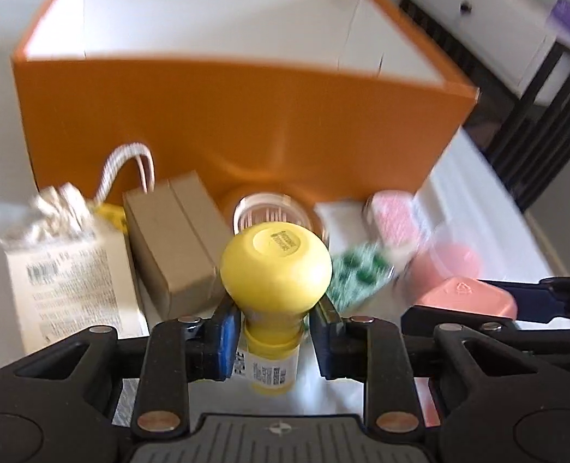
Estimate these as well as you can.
How far back from the lens is point (511, 255) (mm)? Number only.
Answer: 343
How far apart, point to point, are point (31, 232) and point (21, 74) (mm)? Number only.
Answer: 88
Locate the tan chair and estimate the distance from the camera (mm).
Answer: no tan chair in view
